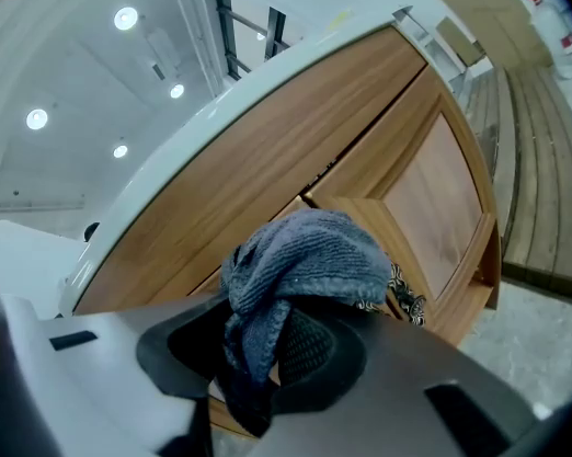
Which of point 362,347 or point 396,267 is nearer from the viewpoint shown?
point 362,347

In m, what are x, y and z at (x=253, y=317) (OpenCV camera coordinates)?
(-0.016, 0.049, 0.084)

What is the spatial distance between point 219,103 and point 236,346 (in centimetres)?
16.4

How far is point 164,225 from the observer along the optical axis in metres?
0.101

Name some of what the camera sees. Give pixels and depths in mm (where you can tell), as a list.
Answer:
- cloth (305, 263): 81 mm
- cabinet doors (434, 197)

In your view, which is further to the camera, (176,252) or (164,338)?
(176,252)

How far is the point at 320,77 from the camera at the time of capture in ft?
0.352

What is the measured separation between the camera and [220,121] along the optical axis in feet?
0.319

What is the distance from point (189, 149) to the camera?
3.77 inches

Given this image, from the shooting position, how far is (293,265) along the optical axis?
81 millimetres

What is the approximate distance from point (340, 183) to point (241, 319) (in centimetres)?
11.2

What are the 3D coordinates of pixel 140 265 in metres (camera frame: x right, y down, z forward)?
(-0.113, 0.033, 0.100)

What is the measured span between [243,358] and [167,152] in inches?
5.86

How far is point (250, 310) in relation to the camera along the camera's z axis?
0.264 ft

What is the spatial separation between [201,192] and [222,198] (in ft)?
0.054

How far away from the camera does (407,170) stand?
5.52 inches

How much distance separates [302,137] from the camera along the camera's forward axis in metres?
0.112

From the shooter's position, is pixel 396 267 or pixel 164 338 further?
pixel 396 267
